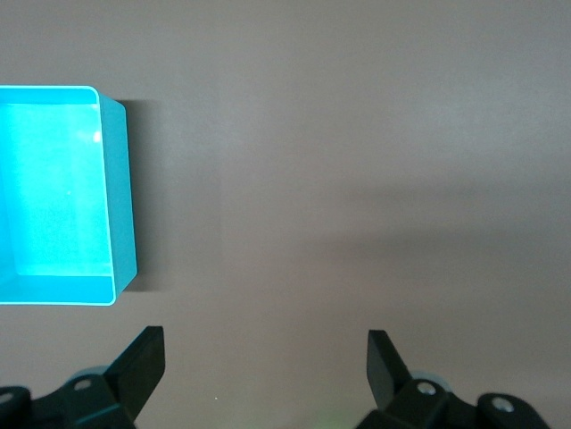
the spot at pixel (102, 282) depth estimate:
23.6 inches
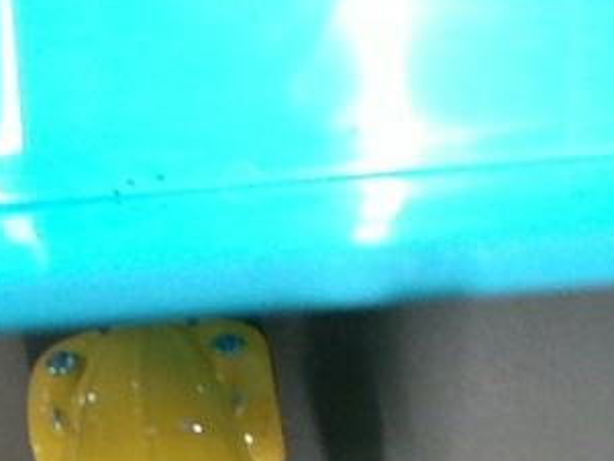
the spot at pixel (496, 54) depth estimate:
6.4 inches
